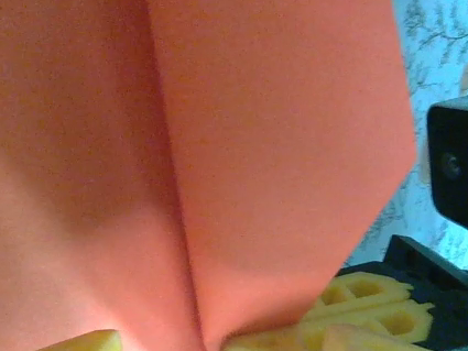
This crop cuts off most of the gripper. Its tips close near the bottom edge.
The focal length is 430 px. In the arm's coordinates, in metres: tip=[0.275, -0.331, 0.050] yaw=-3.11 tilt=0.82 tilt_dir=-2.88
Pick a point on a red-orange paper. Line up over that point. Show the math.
Red-orange paper: pixel (143, 129)
Going straight down, the gripper lands at: (137, 297)
Gap right in the image ≈ 0.004 m
Gap up in the image ≈ 0.045 m
Image right, in the arm's axes = (cos(yaw), sin(yaw)) = (cos(-3.11), sin(-3.11)) = (-1.000, -0.032)
Image up, in the arm's axes = (-sin(yaw), cos(yaw)) = (0.032, -1.000)
Move = gap right × image right + gap up × image up = 0.004 × (-1.000, -0.032) + 0.045 × (0.032, -1.000) = (-0.003, -0.045) m
Target = tip + move = (0.275, -0.331) + (-0.003, -0.045) = (0.272, -0.376) m
Length of the move = √((-0.003)² + (-0.045)²) = 0.045 m
Already lined up (within 0.02 m)? 0.045 ≥ 0.02, so no
